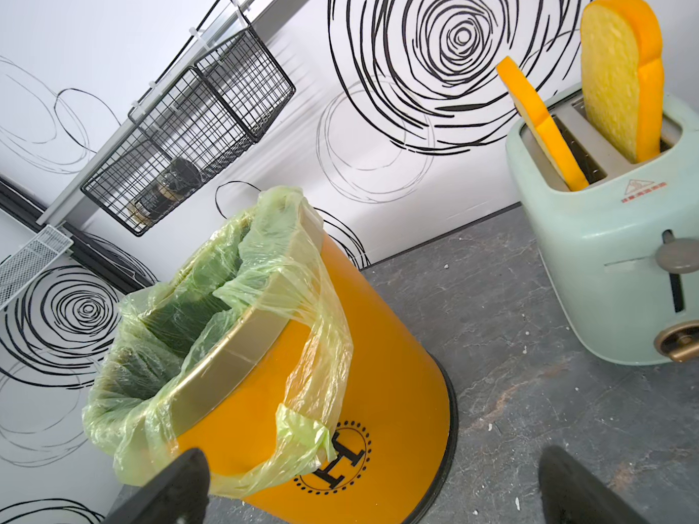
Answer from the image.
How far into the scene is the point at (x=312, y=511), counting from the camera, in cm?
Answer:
Estimated at 28.5 centimeters.
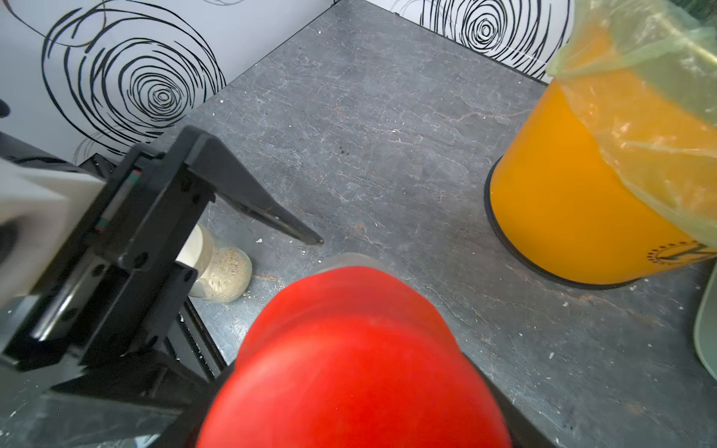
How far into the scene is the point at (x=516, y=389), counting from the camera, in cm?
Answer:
Estimated at 30.3 centimeters.
